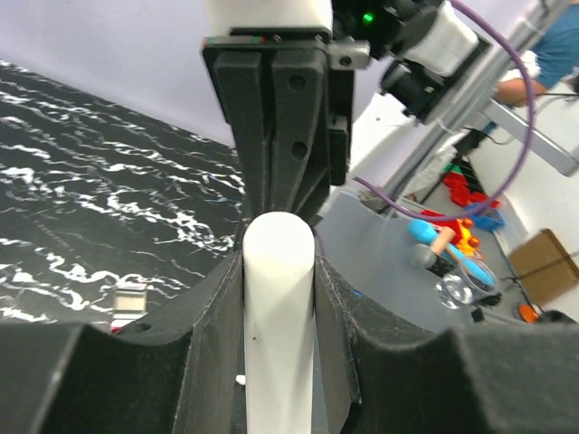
Prompt: Where along the depth axis is the spot at (166, 91), counting from the camera?
Response: I'd estimate 739 millimeters.

Prompt: What depth would a depth sensor at the camera report for the spot at (492, 224)?
Response: It's about 2665 millimeters away.

Prompt: Estimate the real-world distance between the spot at (166, 91) and the spot at (203, 222).
Response: Approximately 315 millimeters.

Prompt: Looking at this photo, what's the depth of the spot at (114, 29)?
Response: The depth is 664 millimeters.

Prompt: Next, the distance between the spot at (492, 224) and the spot at (408, 238).
Response: Straight line: 2240 millimeters.

